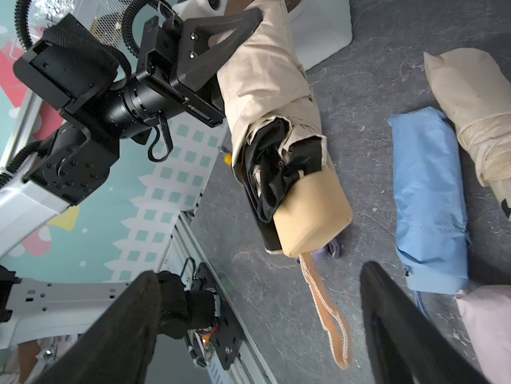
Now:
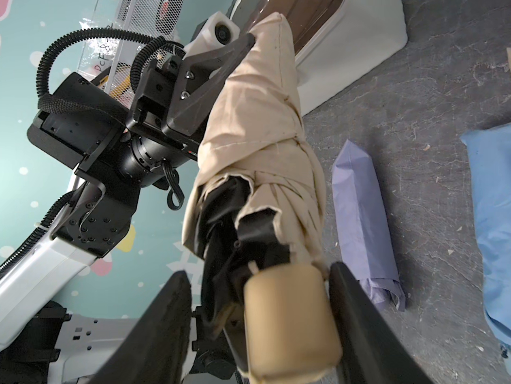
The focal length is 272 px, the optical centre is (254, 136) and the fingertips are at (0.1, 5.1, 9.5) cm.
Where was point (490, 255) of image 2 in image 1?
[402, 205]
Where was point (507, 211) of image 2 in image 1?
[415, 172]
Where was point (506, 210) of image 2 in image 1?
[415, 172]
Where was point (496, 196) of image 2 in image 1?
[409, 163]
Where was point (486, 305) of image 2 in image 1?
[398, 243]
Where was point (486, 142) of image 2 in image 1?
[405, 123]
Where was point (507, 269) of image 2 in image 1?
[413, 214]
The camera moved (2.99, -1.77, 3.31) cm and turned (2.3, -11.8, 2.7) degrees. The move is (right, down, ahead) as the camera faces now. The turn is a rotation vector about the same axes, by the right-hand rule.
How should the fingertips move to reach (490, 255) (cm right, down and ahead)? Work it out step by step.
Same point in image 1: (402, 205)
Lens distortion: small
Corrected for the turn = (402, 205) rotated by (-2.3, 11.8, -2.7) degrees = (492, 219)
Shift in y = 219 - 255 = -36 px
Pixels from centre = 219 - 136 = 83 px
Depth = (focal length · move down - pixels from centre · move ahead) / shift = (272 · (-1.77) - 83 · 3.31) / (-36) = (-481.44 - 274.73) / (-36) = -756.17 / (-36) = 21.0 cm
Right of the camera ≈ 18.3 cm
Down from the camera ≈ 8.6 cm
From the fingertips = (right, down, depth) - fingertips = (18.3, 8.6, 21.0) - (0.1, 5.1, 9.5) = (18.2, 3.5, 11.5) cm
Between the fingers? no
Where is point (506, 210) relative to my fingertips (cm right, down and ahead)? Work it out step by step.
Same point in image 1: (415, 172)
Lens distortion: small
Corrected for the turn = (415, 172) rotated by (-2.3, 11.8, -2.7) degrees = (506, 180)
Shift in y = 180 - 210 = -30 px
Pixels from centre = 180 - 136 = 44 px
Depth = (focal length · move down - pixels from centre · move ahead) / shift = (272 · (-1.77) - 44 · 3.31) / (-30) = (-481.44 - 145.64) / (-30) = -627.08 / (-30) = 20.9 cm
Right of the camera ≈ 19.5 cm
Down from the camera ≈ 5.3 cm
From the fingertips = (right, down, depth) - fingertips = (19.5, 5.3, 20.9) - (0.1, 5.1, 9.5) = (19.4, 0.2, 11.4) cm
Between the fingers? no
